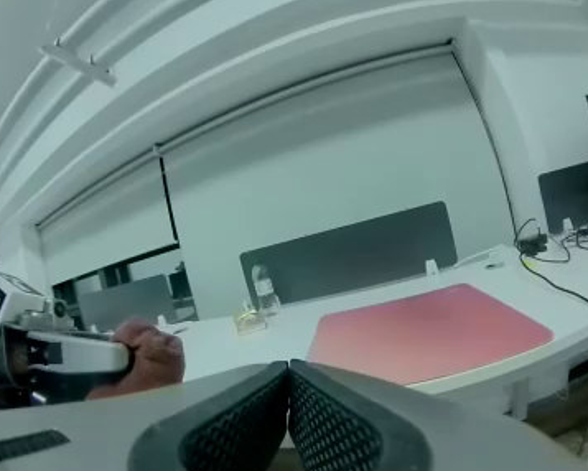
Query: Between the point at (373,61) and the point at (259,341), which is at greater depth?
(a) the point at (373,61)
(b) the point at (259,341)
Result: a
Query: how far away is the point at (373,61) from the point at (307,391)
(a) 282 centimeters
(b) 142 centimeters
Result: b
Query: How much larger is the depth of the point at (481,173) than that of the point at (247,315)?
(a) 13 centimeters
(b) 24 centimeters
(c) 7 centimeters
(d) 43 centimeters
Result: b
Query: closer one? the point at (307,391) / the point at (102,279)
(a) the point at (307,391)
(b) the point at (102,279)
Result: a
